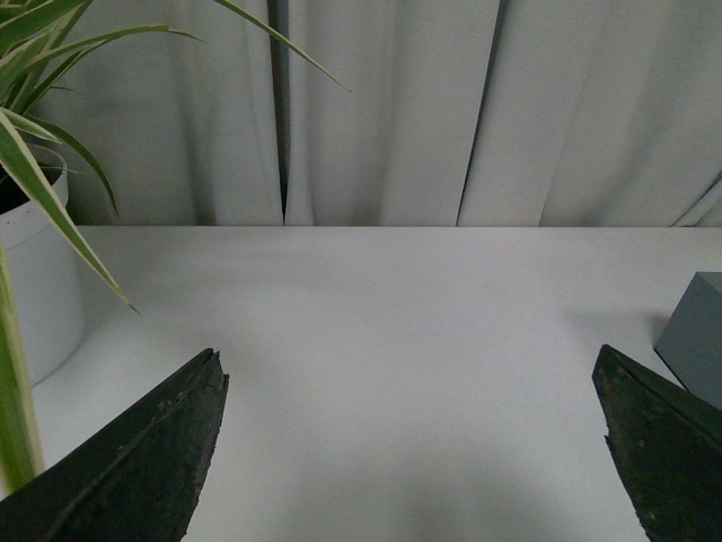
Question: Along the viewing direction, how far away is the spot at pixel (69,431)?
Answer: 28.8 centimeters

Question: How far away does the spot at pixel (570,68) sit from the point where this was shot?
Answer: 43.2 centimeters

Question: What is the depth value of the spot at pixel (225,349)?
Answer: 35.9 centimeters

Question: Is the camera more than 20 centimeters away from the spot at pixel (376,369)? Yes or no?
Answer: yes

